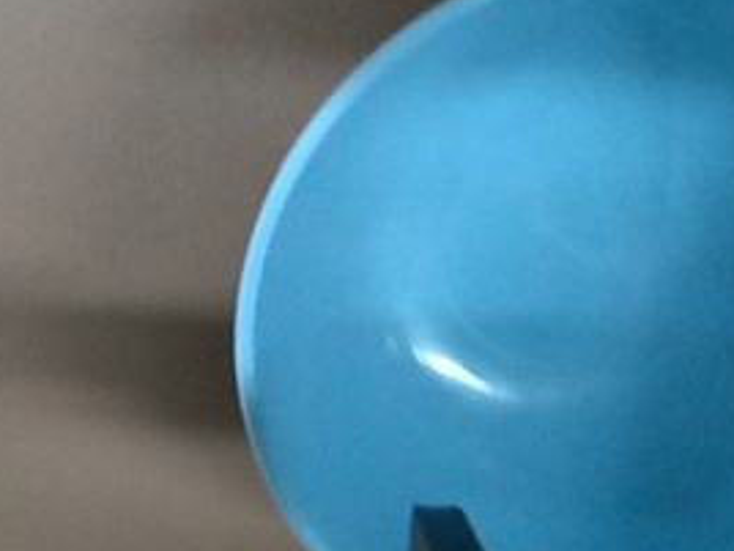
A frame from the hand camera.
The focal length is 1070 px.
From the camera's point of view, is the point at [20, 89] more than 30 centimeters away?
No.
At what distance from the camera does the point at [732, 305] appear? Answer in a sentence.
I'd say 22.7 centimeters.
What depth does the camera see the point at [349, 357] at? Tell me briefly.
Looks like 21.4 centimeters.
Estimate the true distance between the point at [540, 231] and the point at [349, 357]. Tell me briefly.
About 4.7 centimeters.
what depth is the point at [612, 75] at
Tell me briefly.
Around 20.8 centimeters.
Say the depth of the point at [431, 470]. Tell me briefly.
Roughly 22.3 centimeters.
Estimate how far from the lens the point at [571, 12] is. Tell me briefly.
20.0 centimeters or so.
